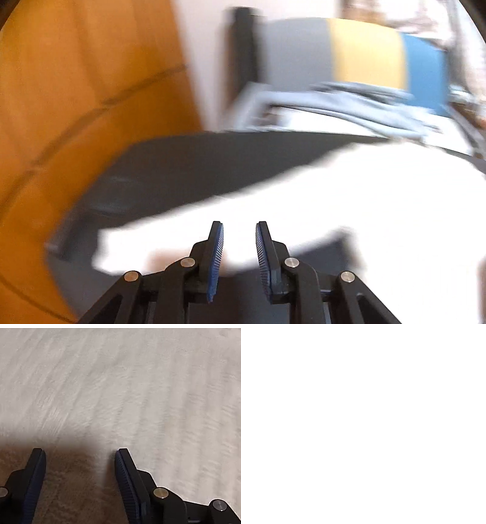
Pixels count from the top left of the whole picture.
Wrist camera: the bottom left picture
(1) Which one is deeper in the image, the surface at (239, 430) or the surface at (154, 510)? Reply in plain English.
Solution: It's the surface at (239, 430).
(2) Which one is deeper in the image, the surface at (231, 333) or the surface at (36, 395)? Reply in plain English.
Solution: It's the surface at (231, 333).
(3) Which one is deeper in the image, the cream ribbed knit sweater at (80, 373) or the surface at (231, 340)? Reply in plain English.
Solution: It's the surface at (231, 340).
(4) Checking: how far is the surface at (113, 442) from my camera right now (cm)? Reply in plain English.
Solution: About 13.5 cm.
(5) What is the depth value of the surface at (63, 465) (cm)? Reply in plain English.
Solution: It's 12.4 cm away.
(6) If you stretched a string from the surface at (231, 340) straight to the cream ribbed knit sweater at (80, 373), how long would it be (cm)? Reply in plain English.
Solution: approx 19.5 cm
